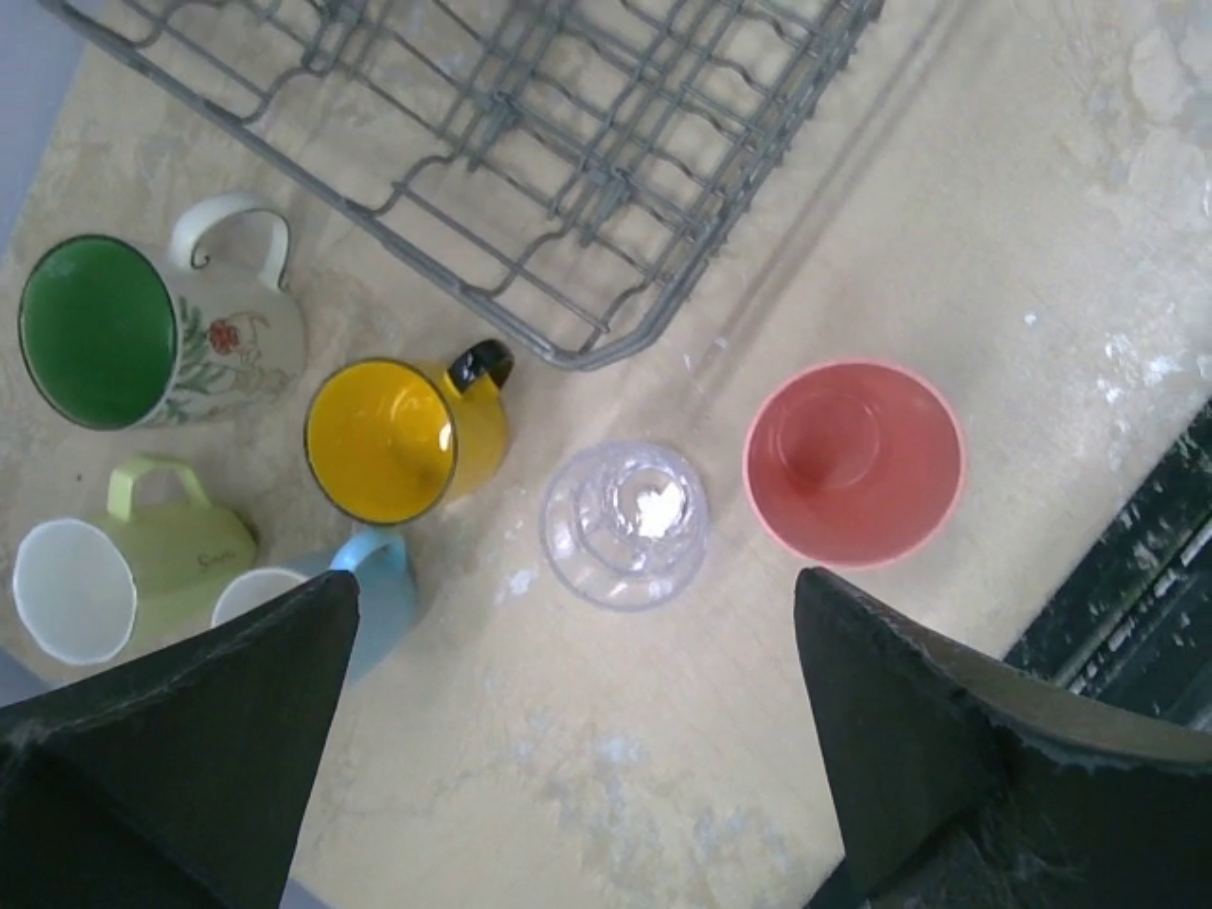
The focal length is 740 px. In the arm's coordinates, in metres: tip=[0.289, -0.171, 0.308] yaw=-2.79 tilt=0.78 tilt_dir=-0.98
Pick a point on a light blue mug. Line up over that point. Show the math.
Light blue mug: at (375, 557)
Where the gripper would land: (710, 463)
Gap right in the picture ~ -0.186 m
Gap up in the picture ~ -0.054 m
Picture right, in the arm's axes = (cos(yaw), sin(yaw)) = (cos(-2.79), sin(-2.79)) = (-0.939, -0.344)
Picture up, in the arm's axes = (-sin(yaw), cos(yaw)) = (0.344, -0.939)
Move = gap right * picture right + gap up * picture up = -0.186 * (-0.939, -0.344) + (-0.054) * (0.344, -0.939) = (0.156, 0.115) m
New position = tip + move = (0.289, -0.171) + (0.156, 0.115) = (0.445, -0.056) m
Length of the move = sqrt(0.156**2 + 0.115**2) = 0.194 m
Already lined up (within 0.02 m)? 0.194 >= 0.02, so no
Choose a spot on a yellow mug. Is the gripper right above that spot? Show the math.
Yellow mug: at (406, 436)
Where the gripper would land: (710, 463)
Gap right in the picture ~ -0.190 m
Gap up in the picture ~ 0.013 m
Picture right, in the arm's axes = (cos(yaw), sin(yaw)) = (cos(-2.79), sin(-2.79)) = (-0.939, -0.344)
Picture up, in the arm's axes = (-sin(yaw), cos(yaw)) = (0.344, -0.939)
Move = gap right * picture right + gap up * picture up = -0.190 * (-0.939, -0.344) + 0.013 * (0.344, -0.939) = (0.183, 0.053) m
New position = tip + move = (0.289, -0.171) + (0.183, 0.053) = (0.472, -0.118) m
Length of the move = sqrt(0.183**2 + 0.053**2) = 0.191 m
Lined up (within 0.02 m)? 0.191 >= 0.02, so no
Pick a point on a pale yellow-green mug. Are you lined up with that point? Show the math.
Pale yellow-green mug: at (106, 582)
Where the gripper would land: (710, 463)
Gap right in the picture ~ -0.323 m
Gap up in the picture ~ -0.065 m
Picture right, in the arm's axes = (cos(yaw), sin(yaw)) = (cos(-2.79), sin(-2.79)) = (-0.939, -0.344)
Picture up, in the arm's axes = (-sin(yaw), cos(yaw)) = (0.344, -0.939)
Move = gap right * picture right + gap up * picture up = -0.323 * (-0.939, -0.344) + (-0.065) * (0.344, -0.939) = (0.281, 0.172) m
New position = tip + move = (0.289, -0.171) + (0.281, 0.172) = (0.570, 0.001) m
Length of the move = sqrt(0.281**2 + 0.172**2) = 0.329 m
Lined up (within 0.02 m)? 0.329 >= 0.02, so no
